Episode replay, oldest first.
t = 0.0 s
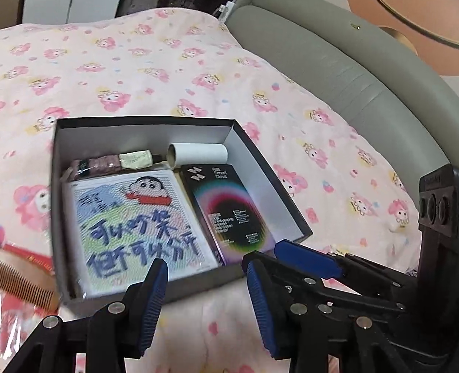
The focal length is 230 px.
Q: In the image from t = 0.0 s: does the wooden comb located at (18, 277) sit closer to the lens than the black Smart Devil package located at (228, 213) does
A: Yep
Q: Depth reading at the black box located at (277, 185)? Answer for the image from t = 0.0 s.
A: 33.6 centimeters
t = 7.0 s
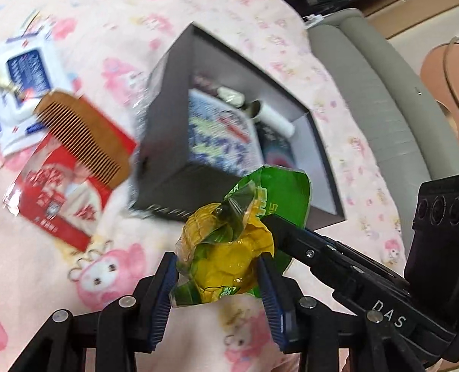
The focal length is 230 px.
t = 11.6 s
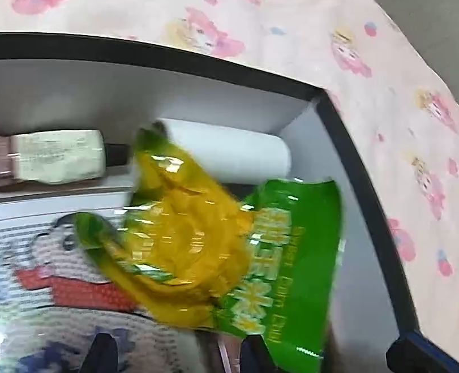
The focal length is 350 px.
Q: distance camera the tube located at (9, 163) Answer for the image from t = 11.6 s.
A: 15.3 centimeters
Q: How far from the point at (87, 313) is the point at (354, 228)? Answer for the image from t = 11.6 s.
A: 17.7 centimeters
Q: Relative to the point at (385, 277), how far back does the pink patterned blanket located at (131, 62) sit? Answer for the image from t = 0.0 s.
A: 47.4 centimeters
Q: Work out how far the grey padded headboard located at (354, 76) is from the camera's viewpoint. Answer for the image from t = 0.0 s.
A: 69.9 centimeters
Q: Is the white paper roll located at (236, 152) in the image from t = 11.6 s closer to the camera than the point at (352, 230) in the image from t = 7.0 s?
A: Yep
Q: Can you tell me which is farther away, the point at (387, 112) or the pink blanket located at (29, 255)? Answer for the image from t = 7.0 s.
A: The point at (387, 112)
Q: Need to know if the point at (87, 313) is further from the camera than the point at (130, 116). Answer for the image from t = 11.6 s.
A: Nope
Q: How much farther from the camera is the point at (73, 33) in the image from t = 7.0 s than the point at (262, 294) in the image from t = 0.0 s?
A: 13.1 centimeters
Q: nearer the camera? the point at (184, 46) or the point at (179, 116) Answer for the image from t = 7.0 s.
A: The point at (179, 116)
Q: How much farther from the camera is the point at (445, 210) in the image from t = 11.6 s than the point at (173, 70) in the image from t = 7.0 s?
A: 16.0 centimeters
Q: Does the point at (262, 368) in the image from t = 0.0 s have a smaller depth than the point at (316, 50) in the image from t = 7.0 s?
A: Yep
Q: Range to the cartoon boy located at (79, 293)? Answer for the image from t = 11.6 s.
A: 14.6 centimeters
